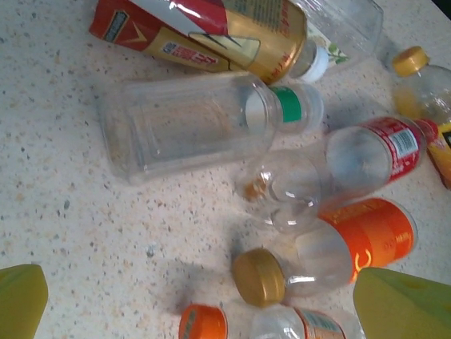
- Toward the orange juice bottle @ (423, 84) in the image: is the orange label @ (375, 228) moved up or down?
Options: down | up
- up
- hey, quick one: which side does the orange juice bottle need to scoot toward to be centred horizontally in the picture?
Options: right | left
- left
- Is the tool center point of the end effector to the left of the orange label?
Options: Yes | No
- Yes
